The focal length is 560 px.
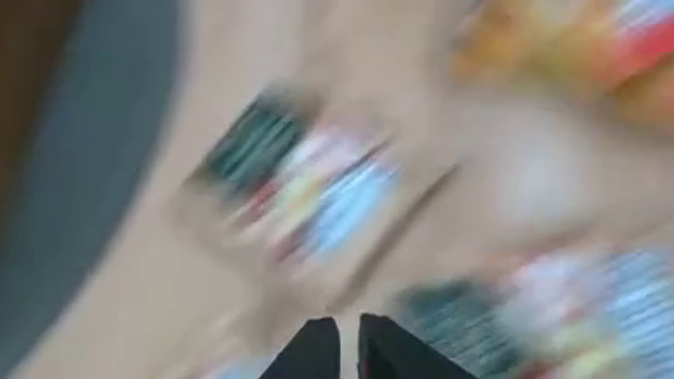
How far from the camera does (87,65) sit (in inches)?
9.89

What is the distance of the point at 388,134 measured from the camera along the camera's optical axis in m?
0.192

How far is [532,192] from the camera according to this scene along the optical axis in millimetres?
172

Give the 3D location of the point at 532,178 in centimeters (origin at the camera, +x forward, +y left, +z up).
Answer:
(17.4, -5.8, 0.3)

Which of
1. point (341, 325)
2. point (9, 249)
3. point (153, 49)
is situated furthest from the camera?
point (153, 49)

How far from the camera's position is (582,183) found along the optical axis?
16.9cm

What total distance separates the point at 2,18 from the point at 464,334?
0.219 m

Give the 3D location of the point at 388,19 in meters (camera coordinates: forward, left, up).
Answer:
(0.216, -0.018, 0.062)

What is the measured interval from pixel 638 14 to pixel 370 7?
0.300 ft

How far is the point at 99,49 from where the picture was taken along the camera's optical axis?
25.4 cm

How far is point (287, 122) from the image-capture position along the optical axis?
0.663 ft

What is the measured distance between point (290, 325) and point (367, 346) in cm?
8.1

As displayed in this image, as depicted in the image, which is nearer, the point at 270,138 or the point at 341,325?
the point at 341,325

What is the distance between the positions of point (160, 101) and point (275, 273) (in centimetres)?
9.6

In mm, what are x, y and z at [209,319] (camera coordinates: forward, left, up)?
(179, 42, -42)

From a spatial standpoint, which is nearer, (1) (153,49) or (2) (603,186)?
(2) (603,186)

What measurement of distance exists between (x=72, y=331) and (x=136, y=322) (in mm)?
27

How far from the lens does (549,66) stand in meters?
0.180

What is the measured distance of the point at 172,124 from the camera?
22.1 cm

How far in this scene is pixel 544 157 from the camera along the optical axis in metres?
0.176

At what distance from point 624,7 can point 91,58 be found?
210 mm

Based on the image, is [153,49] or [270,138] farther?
[153,49]

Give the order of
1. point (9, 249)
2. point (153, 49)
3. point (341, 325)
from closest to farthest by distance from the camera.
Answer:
point (341, 325) → point (9, 249) → point (153, 49)
